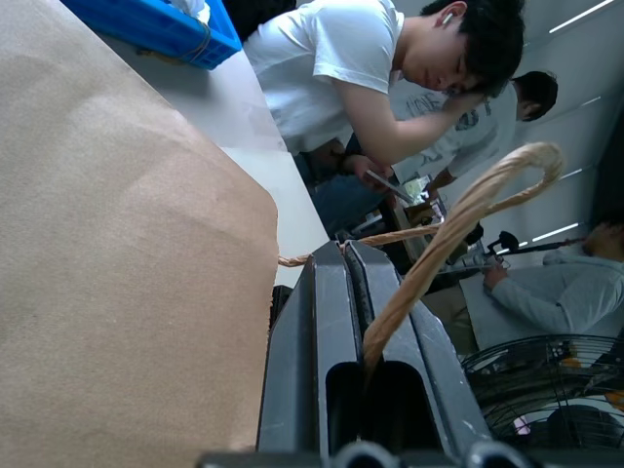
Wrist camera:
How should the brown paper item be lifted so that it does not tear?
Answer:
Grip it securely and raise it slowly, without sudden jerks.
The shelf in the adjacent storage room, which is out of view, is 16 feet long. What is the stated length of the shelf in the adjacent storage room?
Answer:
16 feet
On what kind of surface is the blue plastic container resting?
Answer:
On a white tabletop
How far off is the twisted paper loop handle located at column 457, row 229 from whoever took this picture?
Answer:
0.062 m
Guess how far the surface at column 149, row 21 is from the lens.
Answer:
0.338 m
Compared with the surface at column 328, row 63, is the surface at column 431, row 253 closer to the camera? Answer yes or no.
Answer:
Yes
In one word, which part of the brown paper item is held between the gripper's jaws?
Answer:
Handle
